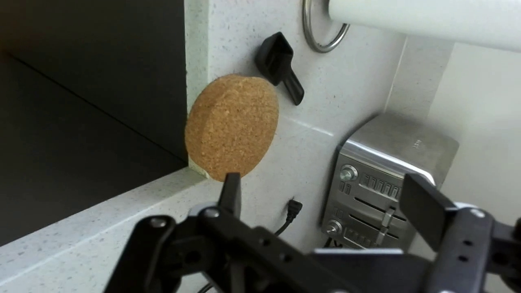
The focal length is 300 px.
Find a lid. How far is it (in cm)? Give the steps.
Location: (236, 125)
Edges: (218, 181), (243, 75)
Apparent size = √((243 − 218)² + (181 − 75)²) = 109 px
Actual size ≈ 10.7 cm
Distance from the camera = focal length × actual size / apparent size = 300 × 10.7 / 109 = 29.4 cm
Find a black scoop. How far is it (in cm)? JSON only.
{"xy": [276, 57], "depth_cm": 33.7}
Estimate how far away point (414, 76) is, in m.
0.713
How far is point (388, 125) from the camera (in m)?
0.666
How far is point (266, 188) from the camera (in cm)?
45.3
